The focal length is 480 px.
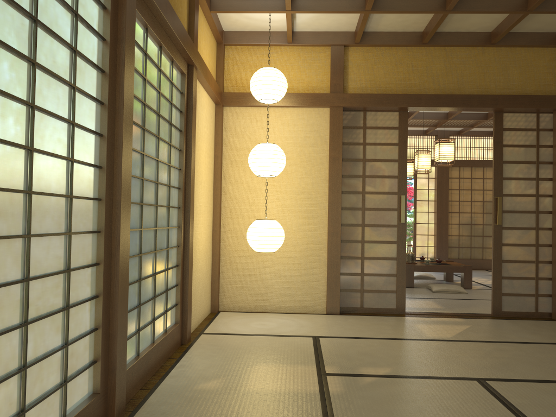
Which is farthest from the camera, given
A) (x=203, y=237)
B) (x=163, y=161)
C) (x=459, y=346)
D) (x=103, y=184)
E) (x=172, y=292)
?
(x=203, y=237)

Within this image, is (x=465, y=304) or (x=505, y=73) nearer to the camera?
(x=505, y=73)

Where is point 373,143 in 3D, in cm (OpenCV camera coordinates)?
(105, -72, 533)

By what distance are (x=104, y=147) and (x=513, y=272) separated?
4.62m

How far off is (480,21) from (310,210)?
258 centimetres

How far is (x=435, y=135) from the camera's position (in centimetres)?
1047

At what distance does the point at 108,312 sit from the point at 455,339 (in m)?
3.01

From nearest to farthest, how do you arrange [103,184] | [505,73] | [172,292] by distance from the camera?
[103,184]
[172,292]
[505,73]

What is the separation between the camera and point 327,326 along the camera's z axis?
4538 mm

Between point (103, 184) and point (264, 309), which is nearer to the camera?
point (103, 184)

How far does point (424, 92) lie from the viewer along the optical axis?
5.20 metres

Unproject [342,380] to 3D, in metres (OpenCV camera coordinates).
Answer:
(0.40, 1.07, 2.99)

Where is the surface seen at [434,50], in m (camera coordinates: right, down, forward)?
(1.69, -1.71, 5.20)

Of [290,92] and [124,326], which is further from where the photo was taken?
[290,92]

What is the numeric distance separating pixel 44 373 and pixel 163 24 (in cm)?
220

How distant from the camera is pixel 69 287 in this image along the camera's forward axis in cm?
195

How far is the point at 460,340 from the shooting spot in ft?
13.4

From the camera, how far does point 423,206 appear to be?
416 inches

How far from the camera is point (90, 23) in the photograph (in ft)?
6.95

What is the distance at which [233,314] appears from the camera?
4993 millimetres

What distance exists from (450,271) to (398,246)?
2.45 m

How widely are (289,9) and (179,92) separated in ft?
4.61

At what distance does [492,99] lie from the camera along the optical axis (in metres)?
5.10
